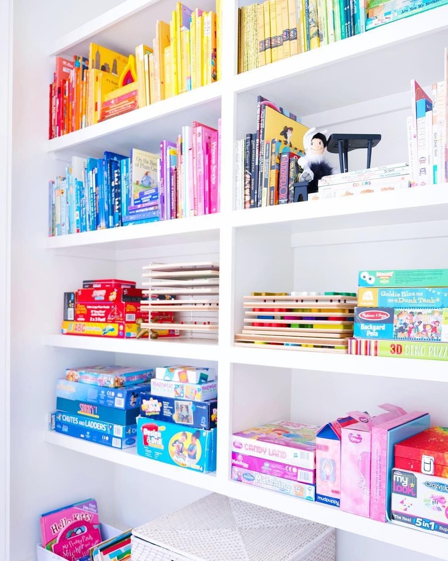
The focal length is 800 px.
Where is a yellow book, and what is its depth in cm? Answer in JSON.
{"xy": [174, 53], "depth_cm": 271.5}
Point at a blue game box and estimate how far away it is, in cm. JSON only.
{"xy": [180, 411], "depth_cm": 265.5}
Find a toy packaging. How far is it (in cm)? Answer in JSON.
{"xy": [386, 458], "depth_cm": 216.9}
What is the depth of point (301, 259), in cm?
278.1
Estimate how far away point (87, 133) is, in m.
3.00
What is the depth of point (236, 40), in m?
2.54
